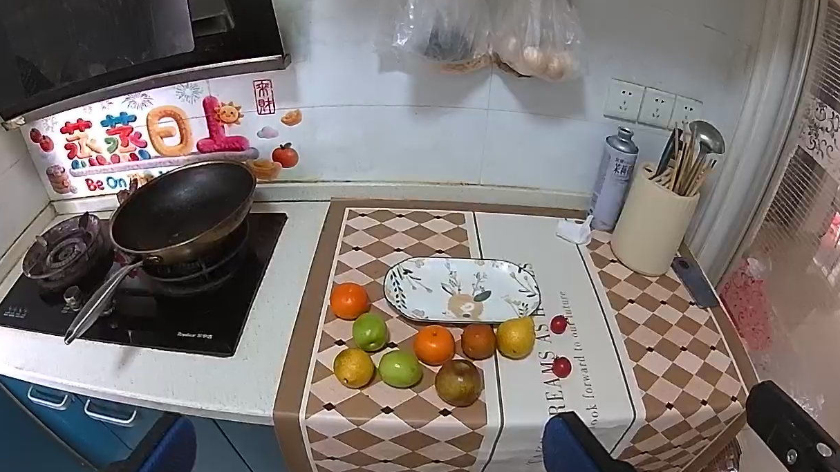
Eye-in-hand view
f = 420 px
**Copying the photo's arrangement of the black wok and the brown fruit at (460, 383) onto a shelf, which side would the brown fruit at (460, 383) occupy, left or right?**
Right

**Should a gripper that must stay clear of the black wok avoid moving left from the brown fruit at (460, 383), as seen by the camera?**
Yes

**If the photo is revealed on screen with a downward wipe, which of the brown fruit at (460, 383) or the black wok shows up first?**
The black wok

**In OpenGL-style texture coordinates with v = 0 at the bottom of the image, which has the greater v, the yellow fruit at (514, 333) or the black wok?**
The black wok

